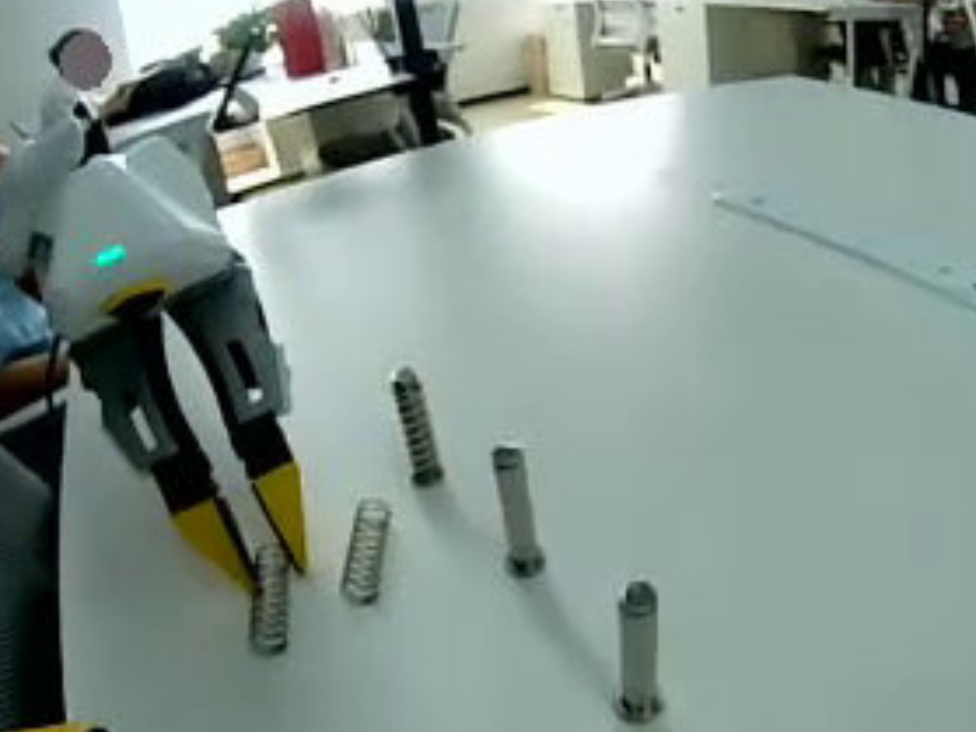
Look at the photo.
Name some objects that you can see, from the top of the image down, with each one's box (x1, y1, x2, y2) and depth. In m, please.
1. white desk: [112, 42, 402, 175], 1.040 m
2. metal pin: [392, 364, 444, 487], 0.329 m
3. metal pin: [493, 445, 546, 578], 0.296 m
4. metal spring: [339, 497, 392, 606], 0.304 m
5. metal spring: [248, 543, 290, 655], 0.300 m
6. metal pin: [616, 578, 665, 725], 0.231 m

